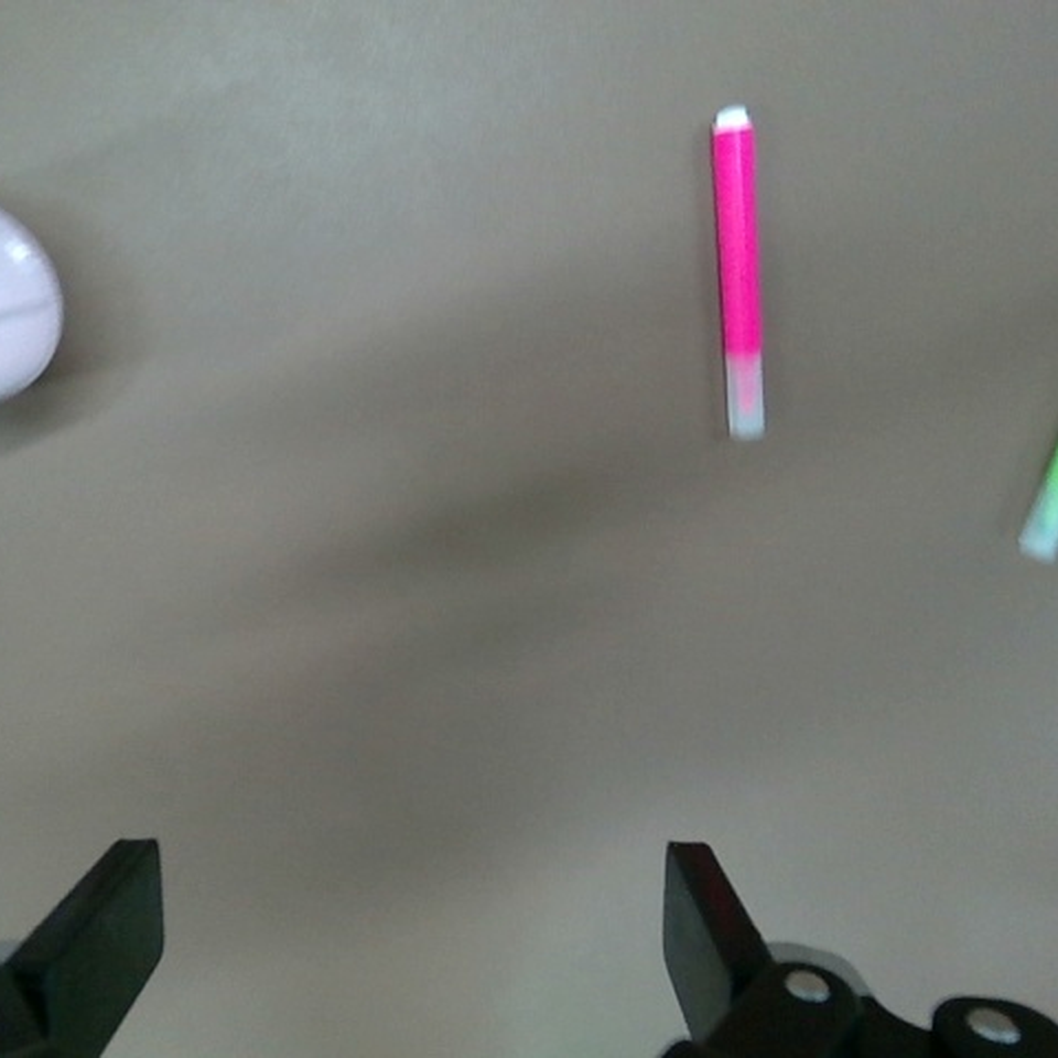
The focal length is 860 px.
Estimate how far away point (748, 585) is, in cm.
41.1
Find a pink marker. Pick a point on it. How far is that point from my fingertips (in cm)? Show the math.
Where the fingertips would meet: pixel (416, 861), depth ~ 16.4 cm
Pink marker: pixel (735, 142), depth ~ 32.6 cm
Forward = object depth - fingertip depth = 32.6 - 16.4 = 16.2 cm
Right of the fingertips ~ 11.2 cm
Down from the fingertips ~ -21.5 cm
Straight-line distance = sqrt(forward**2 + right**2 + down**2) = sqrt(16.2**2 + 11.2**2 + (-21.5)**2) = 29.2 cm
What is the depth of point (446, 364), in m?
0.360
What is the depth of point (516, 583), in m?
0.401
